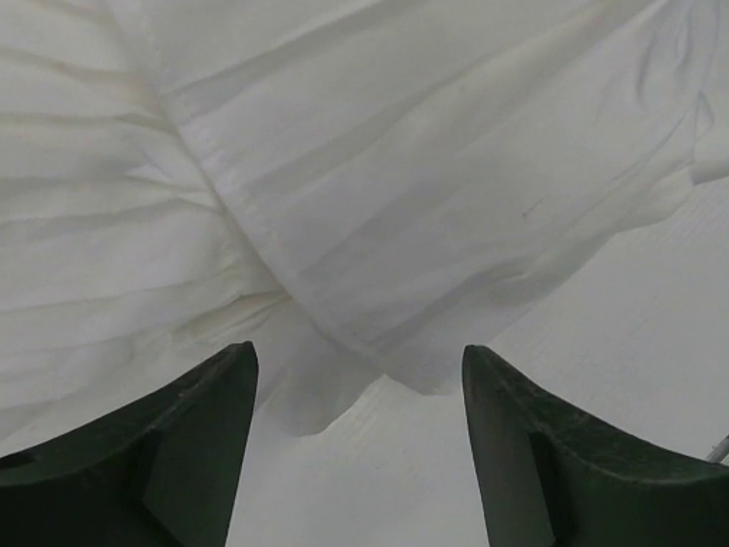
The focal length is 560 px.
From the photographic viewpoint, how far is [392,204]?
204 mm

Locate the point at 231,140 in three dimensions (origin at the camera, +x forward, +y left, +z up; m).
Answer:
(0.198, 0.046, 0.046)

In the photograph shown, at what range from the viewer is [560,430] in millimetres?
85

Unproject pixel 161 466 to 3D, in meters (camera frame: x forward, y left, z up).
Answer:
(0.088, 0.032, -0.031)

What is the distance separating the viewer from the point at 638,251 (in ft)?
0.731

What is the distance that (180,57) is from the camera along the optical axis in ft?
0.621

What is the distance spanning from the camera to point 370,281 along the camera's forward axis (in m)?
0.210

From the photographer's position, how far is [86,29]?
0.189m

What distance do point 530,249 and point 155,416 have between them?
0.161 m

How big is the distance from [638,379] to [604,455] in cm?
18.6

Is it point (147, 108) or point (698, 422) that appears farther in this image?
point (698, 422)

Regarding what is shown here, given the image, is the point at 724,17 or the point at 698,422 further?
the point at 698,422

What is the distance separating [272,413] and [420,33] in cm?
15.4

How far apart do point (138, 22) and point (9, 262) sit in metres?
0.097

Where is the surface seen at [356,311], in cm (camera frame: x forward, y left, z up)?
(21.3, 0.3, -1.5)

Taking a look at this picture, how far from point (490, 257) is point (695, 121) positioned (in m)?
0.095

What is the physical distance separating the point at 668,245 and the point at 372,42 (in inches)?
5.60

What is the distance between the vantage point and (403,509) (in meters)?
0.240

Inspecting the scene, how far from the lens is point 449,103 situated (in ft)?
0.655

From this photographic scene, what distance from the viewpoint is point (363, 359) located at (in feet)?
0.728

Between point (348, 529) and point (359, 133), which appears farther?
point (348, 529)
